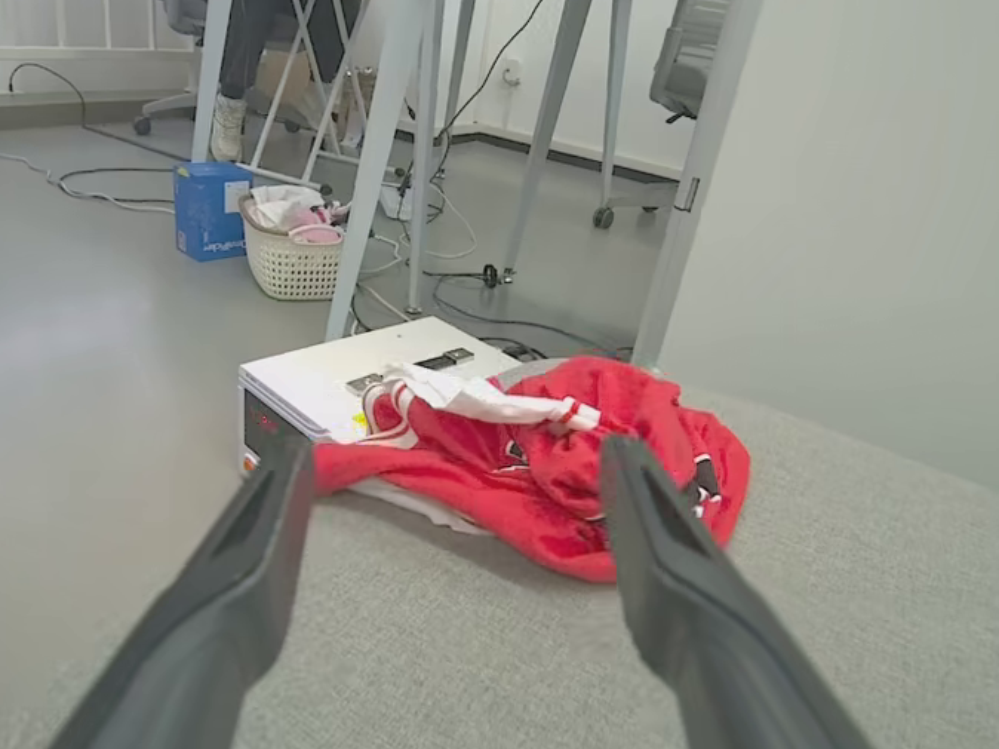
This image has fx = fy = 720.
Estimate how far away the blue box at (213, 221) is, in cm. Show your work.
Actual span ≈ 20.8 cm
Endpoints: (213, 162), (213, 258)
Apparent span = 258 − 162 = 96 px
Distance from the camera = focal length × actual span / apparent span = 720 × 20.8 / 96 = 156.0 cm
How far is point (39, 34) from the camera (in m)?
2.475
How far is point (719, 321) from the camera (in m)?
0.751
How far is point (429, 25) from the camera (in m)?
1.287
